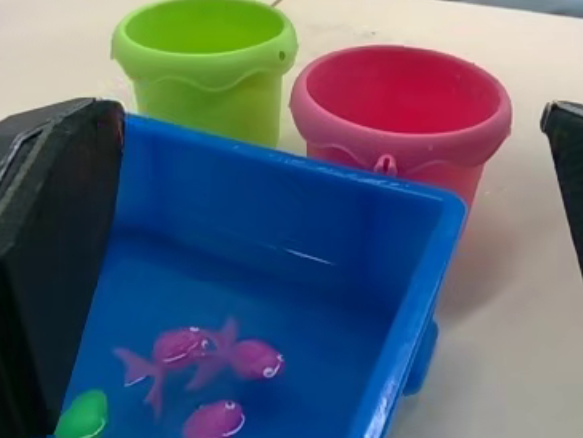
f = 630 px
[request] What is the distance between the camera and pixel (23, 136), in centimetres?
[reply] 7.2
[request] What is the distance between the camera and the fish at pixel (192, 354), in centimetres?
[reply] 27.4
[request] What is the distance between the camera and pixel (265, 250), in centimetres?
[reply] 30.5
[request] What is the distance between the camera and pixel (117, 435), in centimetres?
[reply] 24.5
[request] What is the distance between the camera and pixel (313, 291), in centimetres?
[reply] 30.6
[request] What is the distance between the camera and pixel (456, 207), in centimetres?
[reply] 25.4
